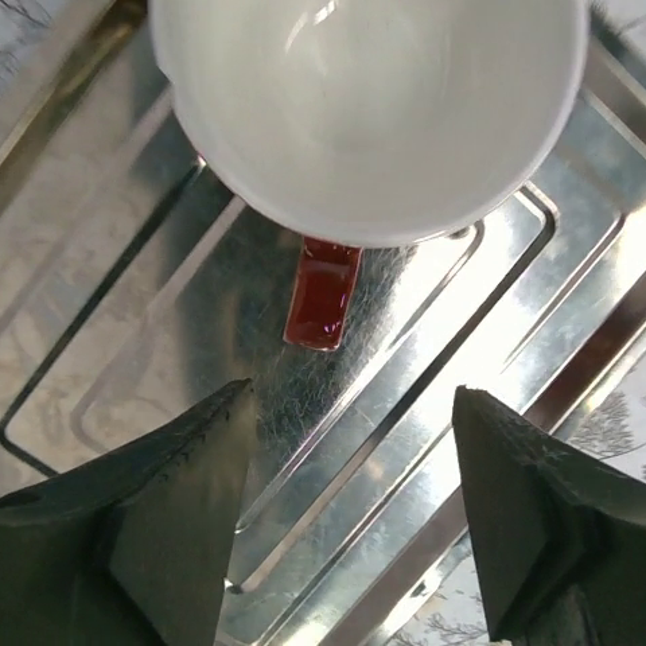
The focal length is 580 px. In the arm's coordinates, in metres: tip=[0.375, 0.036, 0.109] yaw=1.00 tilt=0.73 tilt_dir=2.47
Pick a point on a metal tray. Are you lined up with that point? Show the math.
Metal tray: pixel (78, 295)
Where the gripper would land, going straight down: (334, 338)
Gap right in the image ~ -0.103 m
Gap up in the image ~ 0.020 m
Image right, in the arm's axes = (cos(yaw), sin(yaw)) = (cos(1.00), sin(1.00)) = (0.540, 0.841)
Image up, in the arm's axes = (-sin(yaw), cos(yaw)) = (-0.841, 0.540)
Move = gap right * image right + gap up * image up = -0.103 * (0.540, 0.841) + 0.020 * (-0.841, 0.540) = (-0.072, -0.076) m
Goal = tip + move = (0.375, 0.036) + (-0.072, -0.076) = (0.303, -0.040) m
Length of the move = sqrt((-0.072)**2 + (-0.076)**2) = 0.105 m
Lined up (within 0.02 m)? 0.105 >= 0.02, so no
